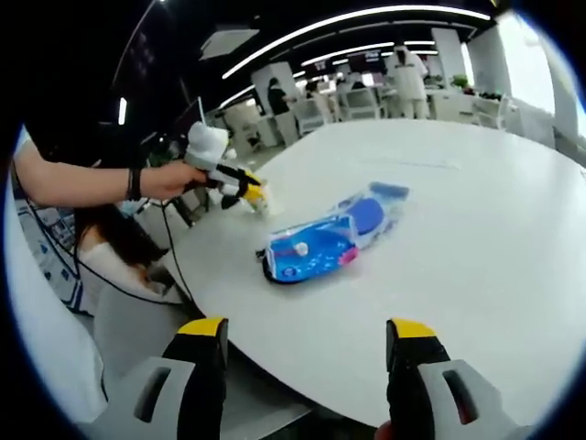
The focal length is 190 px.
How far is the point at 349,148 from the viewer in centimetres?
65.8

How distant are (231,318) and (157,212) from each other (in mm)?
1592

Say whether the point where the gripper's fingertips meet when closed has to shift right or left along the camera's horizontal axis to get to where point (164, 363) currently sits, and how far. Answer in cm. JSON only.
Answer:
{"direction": "left", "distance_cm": 7.0}

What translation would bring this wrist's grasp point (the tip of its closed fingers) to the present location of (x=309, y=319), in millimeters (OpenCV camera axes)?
(0, 67, 114)

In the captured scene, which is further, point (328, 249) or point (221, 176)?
point (221, 176)

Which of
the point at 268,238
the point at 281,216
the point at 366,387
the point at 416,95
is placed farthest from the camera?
the point at 416,95

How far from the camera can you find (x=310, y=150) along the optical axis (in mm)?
768

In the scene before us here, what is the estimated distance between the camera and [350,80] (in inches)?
97.84

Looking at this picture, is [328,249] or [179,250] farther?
[179,250]

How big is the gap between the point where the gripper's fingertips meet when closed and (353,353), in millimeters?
119

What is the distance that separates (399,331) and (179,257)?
57.2 centimetres

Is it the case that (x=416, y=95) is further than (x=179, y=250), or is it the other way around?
(x=416, y=95)

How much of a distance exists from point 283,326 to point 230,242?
0.268m

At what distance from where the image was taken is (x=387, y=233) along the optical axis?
12.23 inches

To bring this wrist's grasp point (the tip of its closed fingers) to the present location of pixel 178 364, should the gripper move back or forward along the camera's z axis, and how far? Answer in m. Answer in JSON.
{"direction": "back", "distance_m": 0.074}

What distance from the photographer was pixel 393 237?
0.982ft

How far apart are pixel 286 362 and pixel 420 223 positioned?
0.307m

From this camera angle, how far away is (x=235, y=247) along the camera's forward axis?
42.0cm

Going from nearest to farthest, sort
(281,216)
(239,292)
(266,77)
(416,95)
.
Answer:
1. (239,292)
2. (281,216)
3. (416,95)
4. (266,77)

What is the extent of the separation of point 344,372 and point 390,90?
3.354m

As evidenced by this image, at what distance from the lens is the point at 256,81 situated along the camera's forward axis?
353.5 cm

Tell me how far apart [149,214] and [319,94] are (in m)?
2.566

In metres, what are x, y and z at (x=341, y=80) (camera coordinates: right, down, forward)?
(0.669, -2.536, 2.554)

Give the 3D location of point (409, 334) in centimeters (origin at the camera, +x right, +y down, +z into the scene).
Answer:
(5.6, 5.5, 7.9)

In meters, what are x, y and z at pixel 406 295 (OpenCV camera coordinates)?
(0.138, 0.088, 0.218)

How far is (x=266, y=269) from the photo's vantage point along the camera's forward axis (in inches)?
12.97

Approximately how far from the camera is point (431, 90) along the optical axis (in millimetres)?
1779
